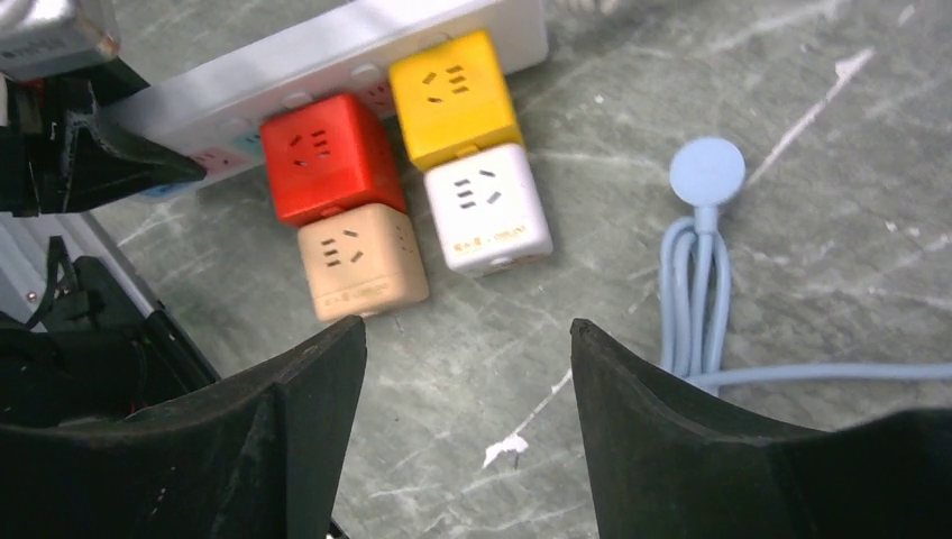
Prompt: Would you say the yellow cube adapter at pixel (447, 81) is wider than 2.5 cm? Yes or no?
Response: yes

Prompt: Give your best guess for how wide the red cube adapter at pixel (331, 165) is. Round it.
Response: 7 cm

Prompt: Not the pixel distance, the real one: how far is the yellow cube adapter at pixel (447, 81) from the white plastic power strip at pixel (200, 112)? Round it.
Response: 14 cm

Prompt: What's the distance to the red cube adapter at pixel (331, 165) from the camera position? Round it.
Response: 28 cm

